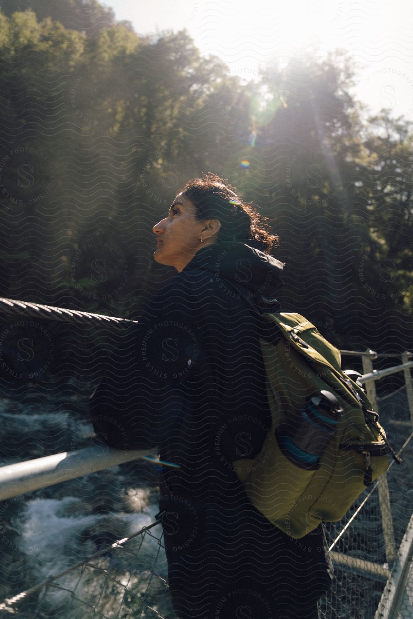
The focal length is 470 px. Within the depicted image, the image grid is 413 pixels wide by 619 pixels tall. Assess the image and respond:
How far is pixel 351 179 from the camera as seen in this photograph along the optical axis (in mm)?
3904

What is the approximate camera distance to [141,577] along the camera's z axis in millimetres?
2027

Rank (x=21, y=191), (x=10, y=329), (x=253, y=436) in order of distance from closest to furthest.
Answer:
1. (x=253, y=436)
2. (x=10, y=329)
3. (x=21, y=191)

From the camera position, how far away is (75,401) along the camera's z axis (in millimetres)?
3811

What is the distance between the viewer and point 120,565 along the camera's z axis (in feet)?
7.06

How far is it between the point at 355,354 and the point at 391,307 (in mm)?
2889

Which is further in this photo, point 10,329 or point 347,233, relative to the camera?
point 347,233

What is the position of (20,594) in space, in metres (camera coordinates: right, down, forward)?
(-0.21, 0.32, 0.53)

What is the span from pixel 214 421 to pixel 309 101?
3924 millimetres

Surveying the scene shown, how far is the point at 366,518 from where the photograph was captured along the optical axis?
1.98 m

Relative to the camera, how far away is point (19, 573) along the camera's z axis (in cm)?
246

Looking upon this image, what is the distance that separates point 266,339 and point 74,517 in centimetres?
296

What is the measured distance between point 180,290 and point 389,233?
12.6 feet

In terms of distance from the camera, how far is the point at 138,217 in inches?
141

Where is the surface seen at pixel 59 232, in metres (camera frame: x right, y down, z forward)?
(-1.08, -0.56, 3.44)

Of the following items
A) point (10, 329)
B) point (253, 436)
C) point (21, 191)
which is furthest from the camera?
point (21, 191)

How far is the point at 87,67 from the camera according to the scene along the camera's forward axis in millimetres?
3609

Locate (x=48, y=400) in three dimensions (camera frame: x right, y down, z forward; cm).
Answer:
(-125, 72, 371)

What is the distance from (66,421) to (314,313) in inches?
86.5

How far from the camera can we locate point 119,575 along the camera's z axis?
1.80m

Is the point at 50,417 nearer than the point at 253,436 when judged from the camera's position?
No

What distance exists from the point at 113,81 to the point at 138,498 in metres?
3.09
